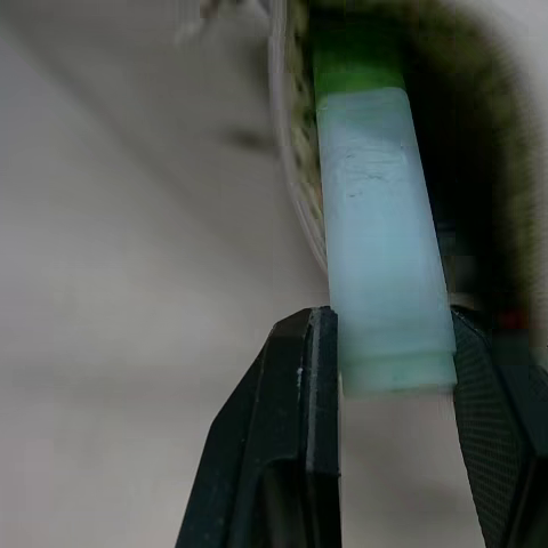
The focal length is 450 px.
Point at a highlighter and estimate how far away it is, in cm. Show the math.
Pixel: (387, 227)
Edges: (323, 216), (428, 200)
Span in the image = √((428 - 323)² + (216 - 200)²) = 106 px
Actual span ≈ 2.4 cm
Depth = focal length · actual span / span in the image = 450 · 2.4 / 106 = 10.2 cm
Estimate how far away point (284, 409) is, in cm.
6.3
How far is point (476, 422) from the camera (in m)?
0.076
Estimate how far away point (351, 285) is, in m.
0.091
